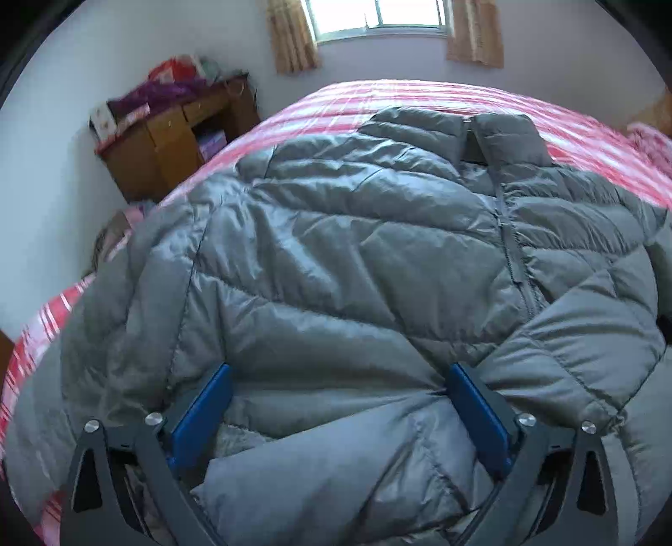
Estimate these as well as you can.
* **estimated 3D distance, the surface at (337, 74) to the surface at (165, 230):** 77.3 in
* **Euclidean distance the surface at (287, 167) to the surface at (398, 269):** 5.1 in
* **the surface at (337, 74) vs the surface at (335, 251) farther:** The surface at (337, 74)
* **the surface at (324, 69) depth (from camera):** 53.7 in
* **the surface at (309, 121)/the surface at (165, 230) closer to camera:** The surface at (165, 230)
* **the surface at (398, 269) vs the surface at (287, 167) nearer:** The surface at (398, 269)
